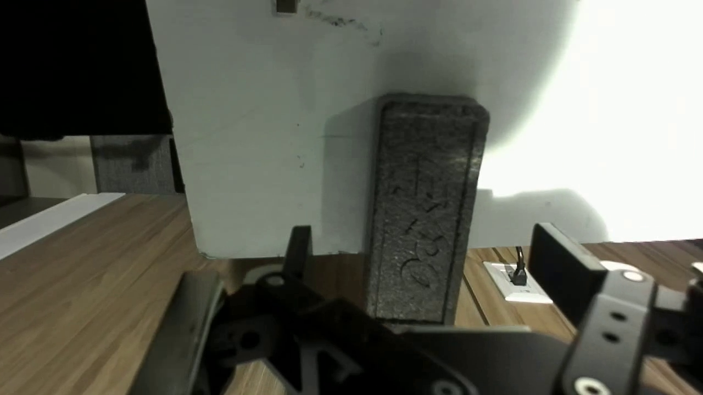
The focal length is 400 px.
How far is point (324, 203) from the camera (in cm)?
23.1
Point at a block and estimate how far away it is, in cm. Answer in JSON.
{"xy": [425, 208], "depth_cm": 19.8}
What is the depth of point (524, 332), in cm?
9.8
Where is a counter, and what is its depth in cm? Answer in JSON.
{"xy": [95, 256], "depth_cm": 86.2}
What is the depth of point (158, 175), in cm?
122.2
